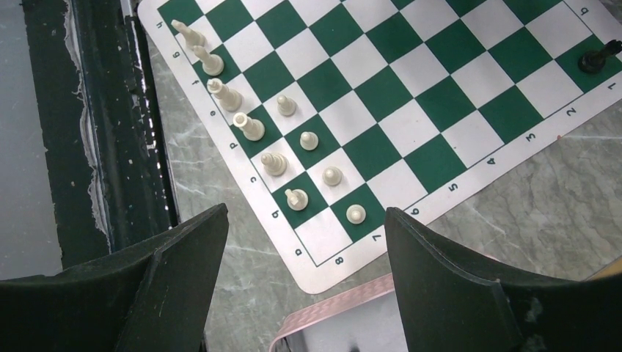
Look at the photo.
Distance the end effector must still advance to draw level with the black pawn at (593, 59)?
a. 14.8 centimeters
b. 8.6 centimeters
a. 14.8 centimeters
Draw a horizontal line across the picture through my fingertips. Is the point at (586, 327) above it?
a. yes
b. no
b. no
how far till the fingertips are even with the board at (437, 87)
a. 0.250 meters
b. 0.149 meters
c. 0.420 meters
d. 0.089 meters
b. 0.149 meters
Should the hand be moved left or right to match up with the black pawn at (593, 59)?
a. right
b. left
a. right
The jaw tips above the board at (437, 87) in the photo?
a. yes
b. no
b. no
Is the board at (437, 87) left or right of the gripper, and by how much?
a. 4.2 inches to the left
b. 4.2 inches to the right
b. 4.2 inches to the right
